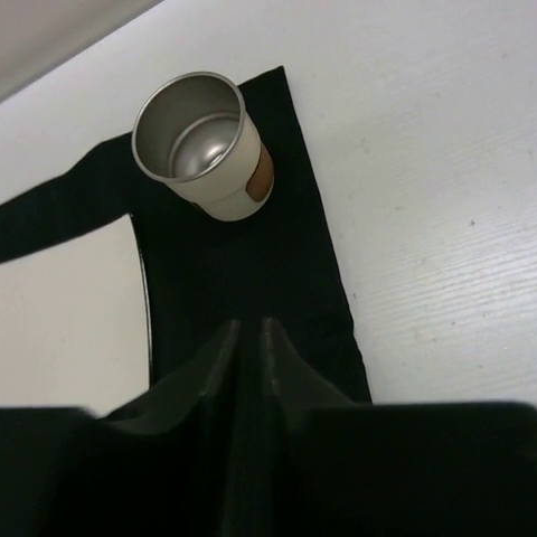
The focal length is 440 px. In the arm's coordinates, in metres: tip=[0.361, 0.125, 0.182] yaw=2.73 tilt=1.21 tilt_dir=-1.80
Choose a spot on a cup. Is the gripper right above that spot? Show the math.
Cup: pixel (196, 142)
Going straight down, the gripper lands at: (362, 364)
Error right in the image ≈ -0.098 m
Error up in the image ≈ 0.160 m
Image right, in the arm's axes = (cos(yaw), sin(yaw)) = (cos(2.73), sin(2.73)) = (-0.916, 0.400)
Image up, in the arm's axes = (-sin(yaw), cos(yaw)) = (-0.400, -0.916)
Move = error right × image right + error up × image up = -0.098 × (-0.916, 0.400) + 0.160 × (-0.400, -0.916) = (0.026, -0.186) m
New position = tip + move = (0.361, 0.125) + (0.026, -0.186) = (0.387, -0.061) m
Distance to move = √(0.026² + (-0.186)²) = 0.188 m
Lined up (within 0.02 m)? 0.188 ≥ 0.02, so no
